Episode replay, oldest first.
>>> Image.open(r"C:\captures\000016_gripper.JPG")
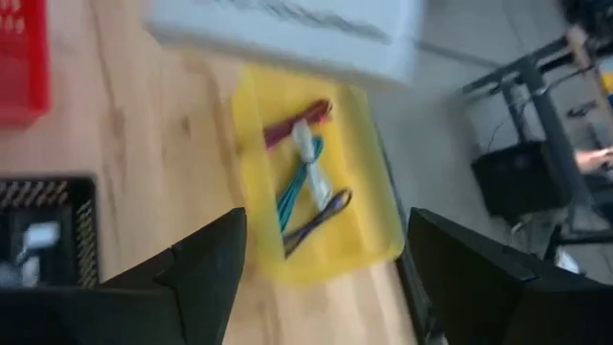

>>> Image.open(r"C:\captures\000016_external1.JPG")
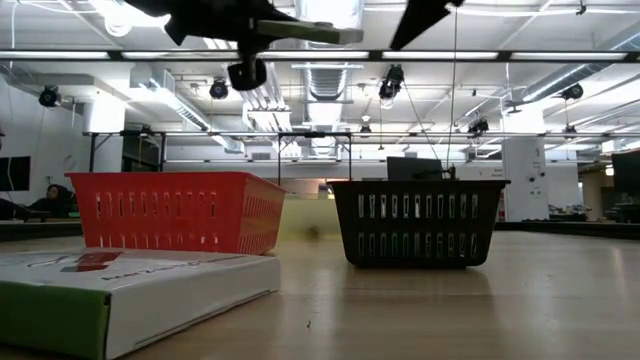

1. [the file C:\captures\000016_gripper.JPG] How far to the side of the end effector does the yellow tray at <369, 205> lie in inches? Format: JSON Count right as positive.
{"right_in": 3.3}
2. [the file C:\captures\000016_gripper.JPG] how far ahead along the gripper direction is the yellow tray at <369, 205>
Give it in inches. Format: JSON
{"value_in": 12.4}
